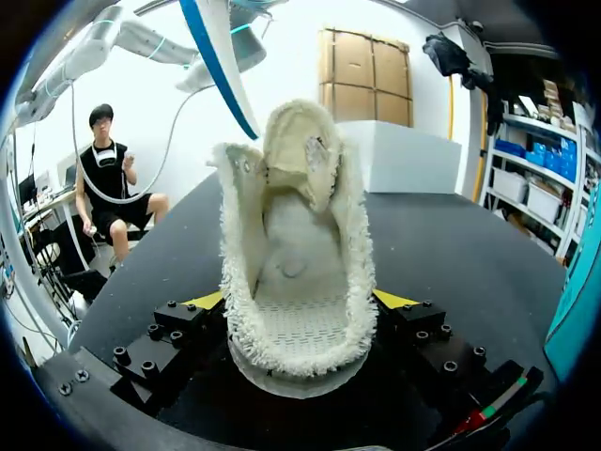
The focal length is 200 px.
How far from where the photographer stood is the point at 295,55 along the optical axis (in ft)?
3.83

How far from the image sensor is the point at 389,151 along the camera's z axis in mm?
341

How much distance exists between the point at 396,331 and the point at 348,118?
1509 mm

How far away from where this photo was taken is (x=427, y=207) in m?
0.32

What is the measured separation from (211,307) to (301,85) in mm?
1632

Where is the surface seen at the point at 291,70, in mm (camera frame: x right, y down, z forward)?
(-69, -1183, 1221)

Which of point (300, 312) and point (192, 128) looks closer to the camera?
point (300, 312)

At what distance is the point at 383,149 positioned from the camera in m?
0.34

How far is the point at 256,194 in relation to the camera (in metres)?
0.13

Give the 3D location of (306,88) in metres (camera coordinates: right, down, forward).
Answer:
(0.048, -1.040, 1.294)

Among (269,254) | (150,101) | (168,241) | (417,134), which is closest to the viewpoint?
(269,254)

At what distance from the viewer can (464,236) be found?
212 millimetres

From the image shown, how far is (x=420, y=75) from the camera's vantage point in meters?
1.10

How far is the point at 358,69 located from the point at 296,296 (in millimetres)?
1667

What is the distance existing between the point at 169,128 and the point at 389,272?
1802 millimetres

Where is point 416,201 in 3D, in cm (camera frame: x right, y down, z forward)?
(22.8, -4.1, 34.1)

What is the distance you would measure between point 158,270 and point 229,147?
5.29 inches

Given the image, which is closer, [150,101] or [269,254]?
[269,254]

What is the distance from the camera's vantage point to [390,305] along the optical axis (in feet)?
0.26

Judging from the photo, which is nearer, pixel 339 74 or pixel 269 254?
pixel 269 254

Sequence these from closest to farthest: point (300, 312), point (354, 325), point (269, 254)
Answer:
point (354, 325), point (300, 312), point (269, 254)

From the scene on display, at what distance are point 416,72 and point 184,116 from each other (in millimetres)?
1993

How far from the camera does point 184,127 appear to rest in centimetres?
128.1
